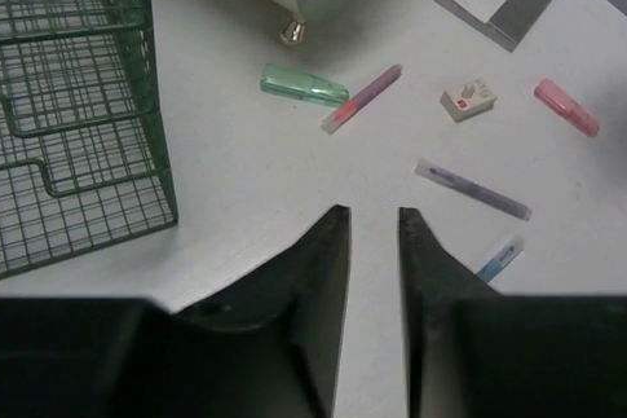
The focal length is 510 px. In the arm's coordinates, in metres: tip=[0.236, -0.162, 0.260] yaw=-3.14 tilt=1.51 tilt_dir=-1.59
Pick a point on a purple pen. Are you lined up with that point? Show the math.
Purple pen: pixel (365, 97)
Where the gripper would land, going straight down: (276, 392)
Gap right in the picture ≈ 0.049 m
Gap up in the picture ≈ 0.273 m
Picture right, in the arm's axes = (cos(yaw), sin(yaw)) = (cos(-3.14), sin(-3.14)) = (-1.000, -0.002)
Picture up, in the arm's axes = (-sin(yaw), cos(yaw)) = (0.002, -1.000)
Move = gap right × picture right + gap up × picture up = 0.049 × (-1.000, -0.002) + 0.273 × (0.002, -1.000) = (-0.048, -0.273) m
Target = tip + move = (0.236, -0.162) + (-0.048, -0.273) = (0.188, -0.435) m
Distance to move = √((-0.048)² + (-0.273)²) = 0.277 m
Lined up (within 0.02 m)? 0.277 ≥ 0.02, so no
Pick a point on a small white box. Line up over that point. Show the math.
Small white box: pixel (471, 99)
Where the gripper would land, going straight down: (276, 392)
Gap right in the picture ≈ 0.159 m
Gap up in the picture ≈ 0.291 m
Picture right, in the arm's axes = (cos(yaw), sin(yaw)) = (cos(-3.14), sin(-3.14)) = (-1.000, -0.002)
Picture up, in the arm's axes = (-sin(yaw), cos(yaw)) = (0.002, -1.000)
Move = gap right × picture right + gap up × picture up = 0.159 × (-1.000, -0.002) + 0.291 × (0.002, -1.000) = (-0.158, -0.291) m
Target = tip + move = (0.236, -0.162) + (-0.158, -0.291) = (0.078, -0.453) m
Distance to move = √((-0.158)² + (-0.291)²) = 0.331 m
Lined up before the move (within 0.02 m)? 0.331 ≥ 0.02, so no
